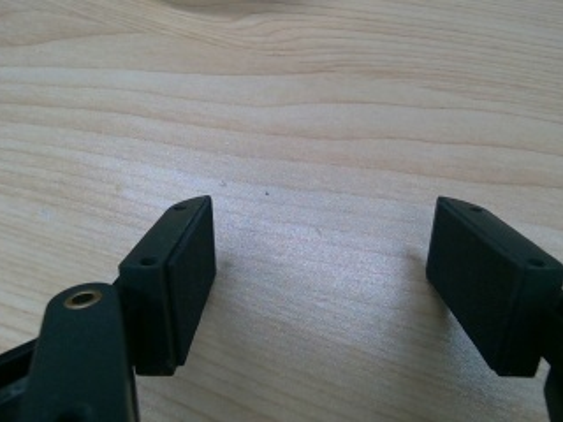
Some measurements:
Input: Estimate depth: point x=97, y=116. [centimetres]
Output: Maybe 13.6 centimetres.
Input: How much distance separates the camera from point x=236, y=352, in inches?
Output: Depth: 3.8 inches.
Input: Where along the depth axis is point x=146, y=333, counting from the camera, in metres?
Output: That's 0.067 metres.
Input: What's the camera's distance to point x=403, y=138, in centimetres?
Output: The depth is 13.0 centimetres.
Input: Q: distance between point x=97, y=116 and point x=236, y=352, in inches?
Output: I'd say 3.8 inches.
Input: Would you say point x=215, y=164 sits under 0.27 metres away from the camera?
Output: Yes.
